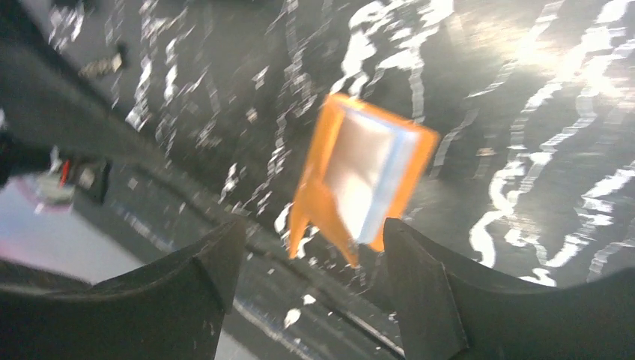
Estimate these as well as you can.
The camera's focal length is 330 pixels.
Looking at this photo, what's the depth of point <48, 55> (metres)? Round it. 0.15 metres
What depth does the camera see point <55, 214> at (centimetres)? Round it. 46 centimetres
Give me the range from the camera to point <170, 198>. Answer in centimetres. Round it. 36 centimetres
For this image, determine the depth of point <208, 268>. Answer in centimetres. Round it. 10 centimetres
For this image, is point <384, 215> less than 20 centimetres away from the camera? No
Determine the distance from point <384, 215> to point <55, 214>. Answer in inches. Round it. 19 inches
